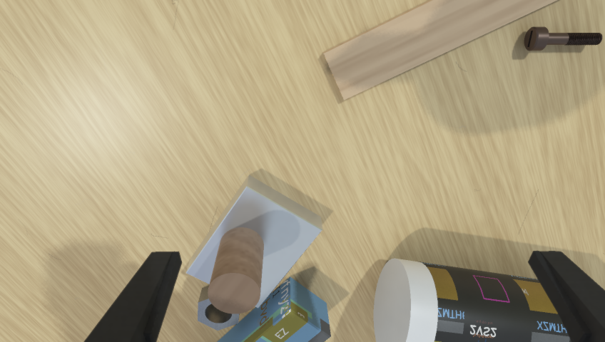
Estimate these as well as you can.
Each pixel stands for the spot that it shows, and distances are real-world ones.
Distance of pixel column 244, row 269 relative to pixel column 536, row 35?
around 0.180 m
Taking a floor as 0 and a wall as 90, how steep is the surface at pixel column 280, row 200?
around 89°
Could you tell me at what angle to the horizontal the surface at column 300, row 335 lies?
around 0°
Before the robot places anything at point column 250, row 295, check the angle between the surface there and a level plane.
around 0°
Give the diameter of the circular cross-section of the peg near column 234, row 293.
around 0.025 m
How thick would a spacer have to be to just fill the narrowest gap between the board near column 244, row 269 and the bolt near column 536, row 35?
around 0.141 m
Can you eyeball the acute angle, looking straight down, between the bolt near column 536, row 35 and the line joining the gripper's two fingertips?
around 1°
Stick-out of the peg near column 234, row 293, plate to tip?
around 0.040 m
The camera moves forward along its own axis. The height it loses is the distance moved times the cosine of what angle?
around 24°
